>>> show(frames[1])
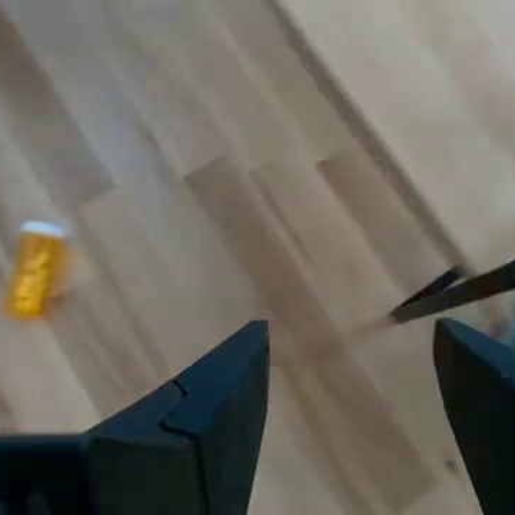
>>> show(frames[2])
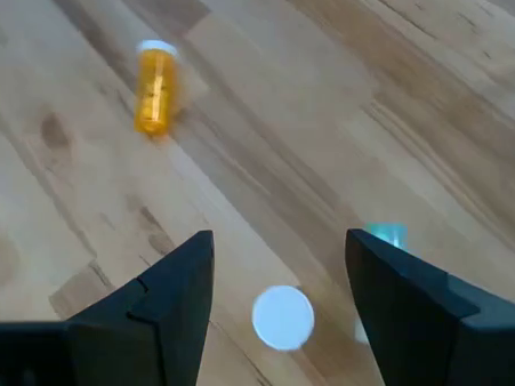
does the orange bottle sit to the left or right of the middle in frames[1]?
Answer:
Left.
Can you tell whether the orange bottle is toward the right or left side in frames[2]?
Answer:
Left.
